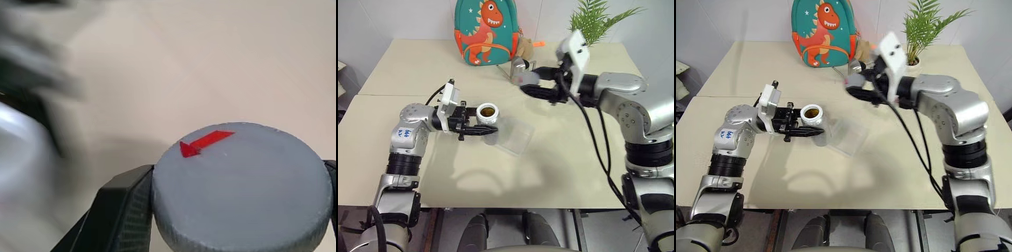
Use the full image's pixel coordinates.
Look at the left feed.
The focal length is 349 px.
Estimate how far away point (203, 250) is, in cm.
7.8
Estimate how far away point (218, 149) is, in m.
0.104
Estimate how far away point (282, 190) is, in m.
0.091
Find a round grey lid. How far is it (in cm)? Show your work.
Pixel: (241, 197)
Endpoints: (152, 199), (332, 199)
Apparent size = 332 - 152 = 180 px
Real size ≈ 4.6 cm
Distance = focal length * real size / apparent size = 349 * 4.6 / 180 = 8.9 cm
